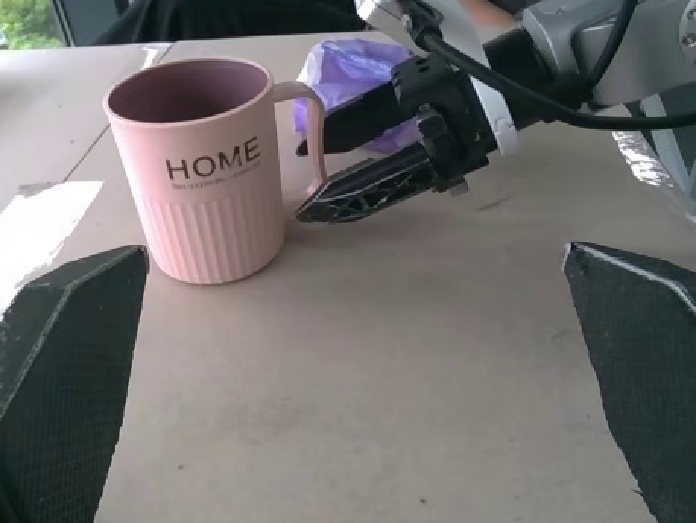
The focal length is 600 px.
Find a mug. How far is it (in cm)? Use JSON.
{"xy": [192, 123], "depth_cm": 24.7}
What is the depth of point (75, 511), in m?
0.070
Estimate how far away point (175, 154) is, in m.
0.256
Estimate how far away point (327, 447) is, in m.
0.230
